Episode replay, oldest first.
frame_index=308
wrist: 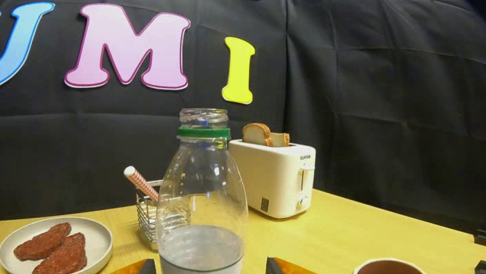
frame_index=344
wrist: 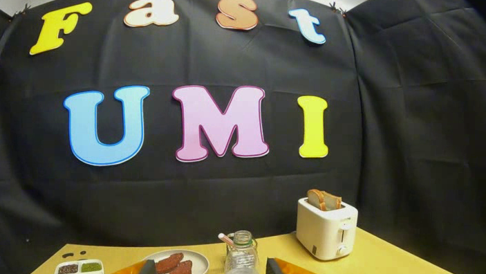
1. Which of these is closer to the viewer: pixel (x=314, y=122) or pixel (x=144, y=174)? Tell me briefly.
It's pixel (x=144, y=174).
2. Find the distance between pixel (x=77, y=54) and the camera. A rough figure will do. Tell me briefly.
Maybe 64 cm.
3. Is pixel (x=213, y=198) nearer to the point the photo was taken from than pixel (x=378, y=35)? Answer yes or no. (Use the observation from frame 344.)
Yes
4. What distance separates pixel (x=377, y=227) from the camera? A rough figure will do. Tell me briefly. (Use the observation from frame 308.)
Looks like 42 cm.
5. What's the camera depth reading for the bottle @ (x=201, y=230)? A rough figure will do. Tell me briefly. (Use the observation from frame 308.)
12 cm from the camera.
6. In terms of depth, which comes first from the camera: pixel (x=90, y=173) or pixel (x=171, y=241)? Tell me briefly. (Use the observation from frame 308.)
Pixel (x=171, y=241) is closest.
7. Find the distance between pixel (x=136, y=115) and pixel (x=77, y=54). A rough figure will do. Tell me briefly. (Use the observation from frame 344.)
roughly 40 cm
